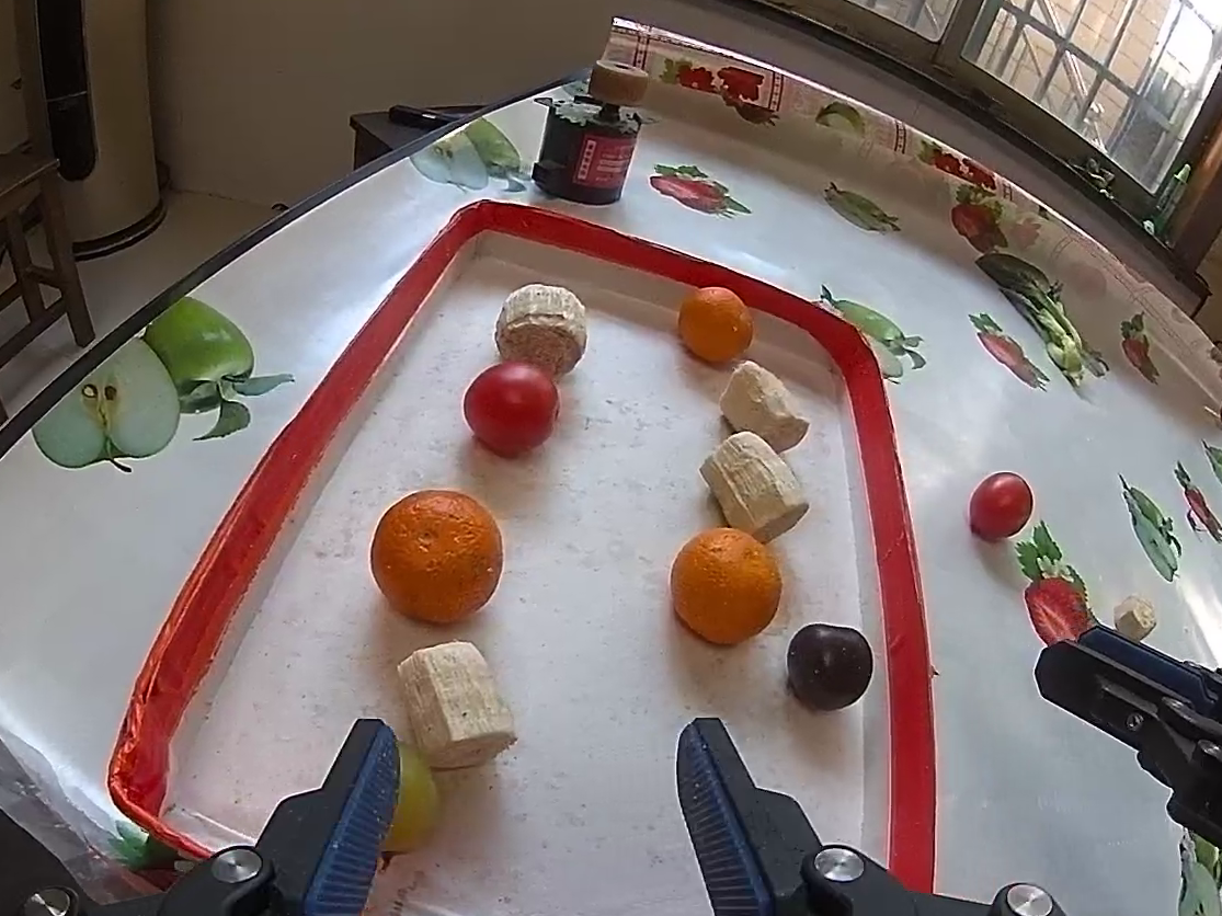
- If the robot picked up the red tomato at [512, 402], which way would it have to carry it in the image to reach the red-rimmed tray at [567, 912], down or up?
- down
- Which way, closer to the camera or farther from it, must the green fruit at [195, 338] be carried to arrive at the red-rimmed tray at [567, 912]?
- closer
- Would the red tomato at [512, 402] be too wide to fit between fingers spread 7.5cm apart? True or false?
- false
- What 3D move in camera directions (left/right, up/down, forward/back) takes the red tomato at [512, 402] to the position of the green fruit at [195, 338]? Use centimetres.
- 12.4cm to the left, 3.4cm up and 0.9cm forward
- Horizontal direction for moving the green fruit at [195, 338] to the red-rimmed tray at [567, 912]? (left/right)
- right
